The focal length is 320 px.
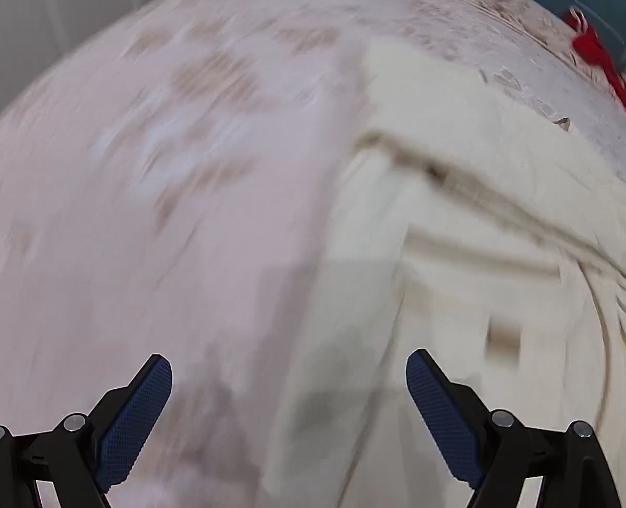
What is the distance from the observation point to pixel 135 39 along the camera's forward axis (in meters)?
0.297

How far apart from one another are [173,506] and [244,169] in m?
0.219

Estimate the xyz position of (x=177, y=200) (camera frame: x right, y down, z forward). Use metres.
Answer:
(-0.090, -0.037, 0.199)

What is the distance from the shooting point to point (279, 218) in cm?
20.8

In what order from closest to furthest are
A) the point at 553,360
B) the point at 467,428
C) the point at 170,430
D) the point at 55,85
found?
the point at 467,428
the point at 170,430
the point at 553,360
the point at 55,85

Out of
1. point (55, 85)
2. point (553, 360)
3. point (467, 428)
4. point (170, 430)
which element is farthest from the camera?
point (55, 85)

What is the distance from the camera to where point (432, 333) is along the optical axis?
0.528 feet

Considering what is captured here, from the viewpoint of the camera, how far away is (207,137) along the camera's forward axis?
231 millimetres

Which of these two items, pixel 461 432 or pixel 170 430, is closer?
pixel 461 432

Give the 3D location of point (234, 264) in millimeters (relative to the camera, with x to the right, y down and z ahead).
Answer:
(-46, 6, 186)

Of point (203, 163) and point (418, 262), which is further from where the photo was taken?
point (203, 163)

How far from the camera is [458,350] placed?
0.523 feet

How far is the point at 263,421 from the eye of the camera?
0.479ft

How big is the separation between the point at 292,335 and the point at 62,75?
1.303 feet

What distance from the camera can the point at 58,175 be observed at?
18.8 cm

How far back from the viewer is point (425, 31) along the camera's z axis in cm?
46.9

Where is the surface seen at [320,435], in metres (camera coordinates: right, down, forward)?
(0.005, 0.083, 0.130)

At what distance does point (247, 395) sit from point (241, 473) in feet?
0.140

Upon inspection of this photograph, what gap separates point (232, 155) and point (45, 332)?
0.179m

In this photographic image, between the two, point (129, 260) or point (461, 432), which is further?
point (129, 260)

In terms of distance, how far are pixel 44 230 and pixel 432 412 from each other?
24.8 cm

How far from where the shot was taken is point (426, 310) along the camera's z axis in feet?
0.547

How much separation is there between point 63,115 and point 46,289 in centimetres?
18.8
